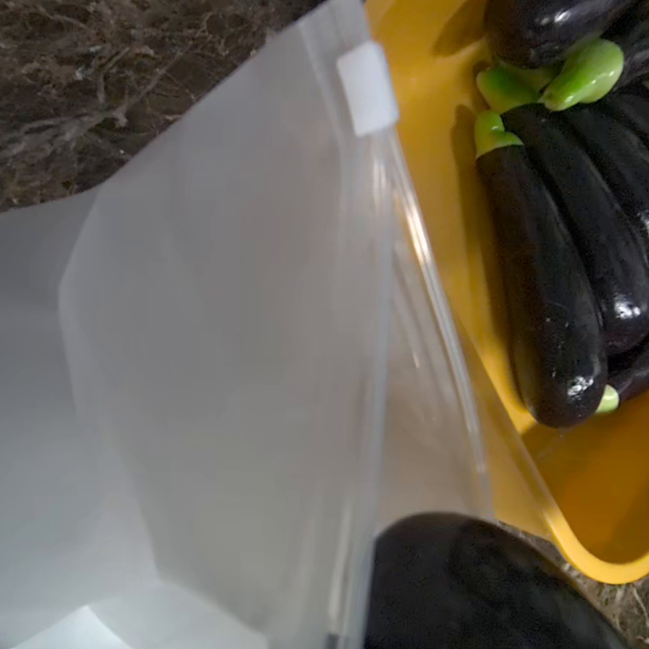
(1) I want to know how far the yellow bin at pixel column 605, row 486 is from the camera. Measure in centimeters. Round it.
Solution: 26 centimeters, roughly.
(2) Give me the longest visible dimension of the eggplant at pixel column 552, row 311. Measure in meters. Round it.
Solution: Estimated 0.14 meters.
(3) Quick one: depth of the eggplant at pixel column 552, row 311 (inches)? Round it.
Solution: 10 inches, roughly.
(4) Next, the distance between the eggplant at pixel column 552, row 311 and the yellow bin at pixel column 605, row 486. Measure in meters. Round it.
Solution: Just about 0.09 meters.
